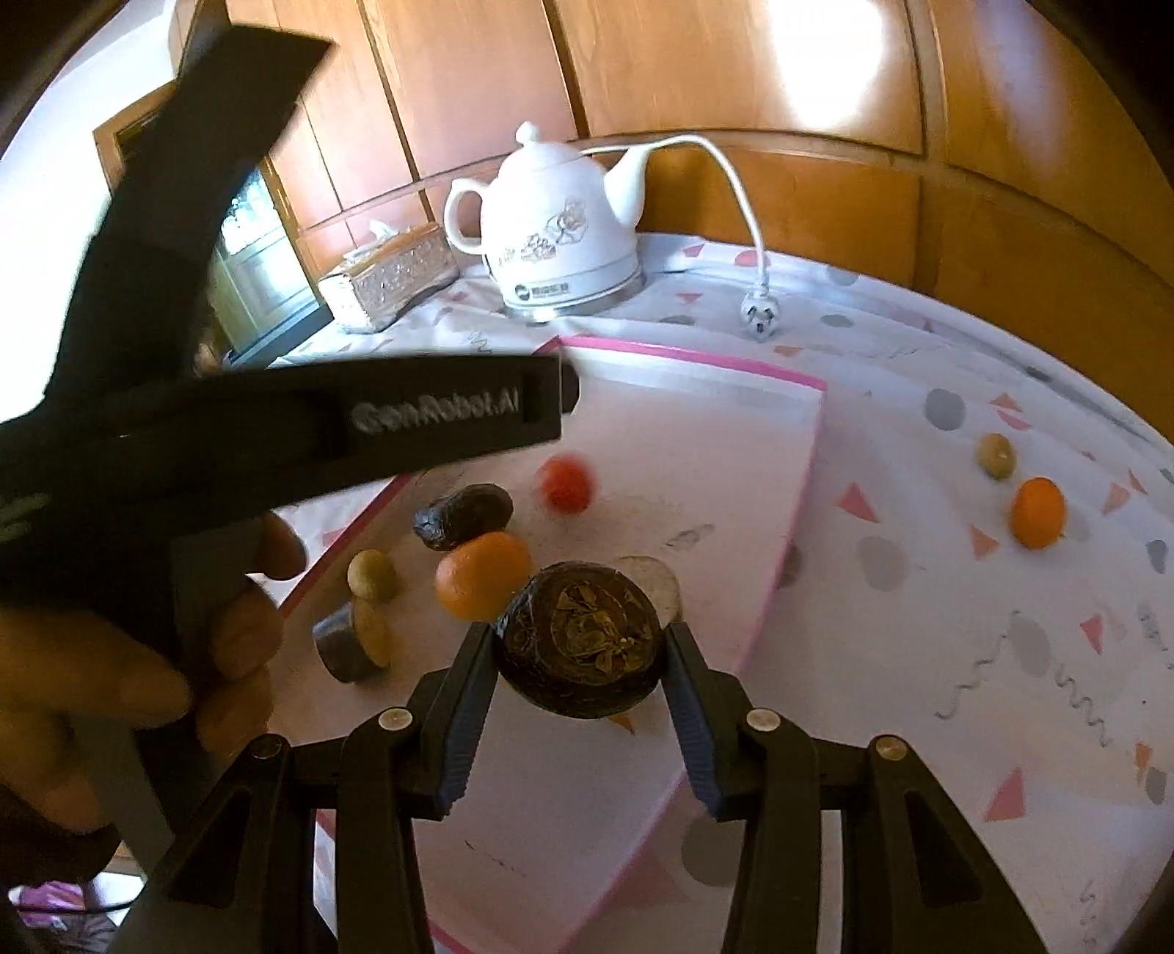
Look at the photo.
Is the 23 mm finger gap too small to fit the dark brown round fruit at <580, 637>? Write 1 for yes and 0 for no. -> 1
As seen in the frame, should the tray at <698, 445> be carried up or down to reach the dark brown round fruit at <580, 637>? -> down
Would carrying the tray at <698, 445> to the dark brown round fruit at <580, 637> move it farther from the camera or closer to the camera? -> closer
